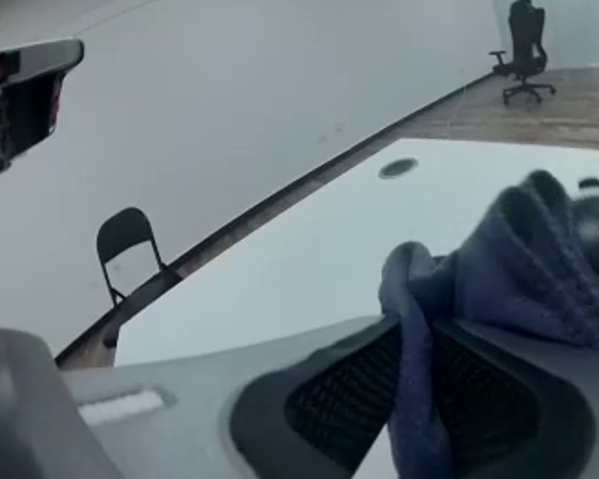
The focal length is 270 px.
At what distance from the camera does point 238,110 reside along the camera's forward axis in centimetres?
229.3

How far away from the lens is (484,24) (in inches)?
103.12

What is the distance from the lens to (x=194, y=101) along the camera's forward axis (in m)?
2.149

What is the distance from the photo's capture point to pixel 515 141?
4.754 ft

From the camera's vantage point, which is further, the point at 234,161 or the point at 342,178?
the point at 234,161

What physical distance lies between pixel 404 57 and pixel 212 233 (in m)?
2.726

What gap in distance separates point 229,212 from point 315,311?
2.435 m

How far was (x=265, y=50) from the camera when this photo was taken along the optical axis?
2164mm

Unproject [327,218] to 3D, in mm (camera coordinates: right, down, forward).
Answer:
(36, -27, 372)

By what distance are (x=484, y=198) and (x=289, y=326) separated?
224 millimetres

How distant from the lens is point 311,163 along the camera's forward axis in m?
2.696

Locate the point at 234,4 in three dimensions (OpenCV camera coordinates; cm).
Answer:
(-71.1, -184.3, 193.1)

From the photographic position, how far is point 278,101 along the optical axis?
2.375 m

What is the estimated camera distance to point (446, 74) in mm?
2806

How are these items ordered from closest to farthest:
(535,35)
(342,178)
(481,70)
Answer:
(342,178) → (535,35) → (481,70)

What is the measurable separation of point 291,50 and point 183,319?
2.549 m

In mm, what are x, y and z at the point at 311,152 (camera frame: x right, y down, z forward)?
(85, -828, 2657)

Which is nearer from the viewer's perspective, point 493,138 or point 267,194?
point 493,138

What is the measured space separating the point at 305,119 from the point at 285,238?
94.29 inches

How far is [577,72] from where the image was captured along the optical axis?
1800 mm

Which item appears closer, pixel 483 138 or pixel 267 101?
pixel 483 138

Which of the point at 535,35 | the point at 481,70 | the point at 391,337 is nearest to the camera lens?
the point at 391,337

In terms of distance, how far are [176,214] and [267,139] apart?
98.7cm
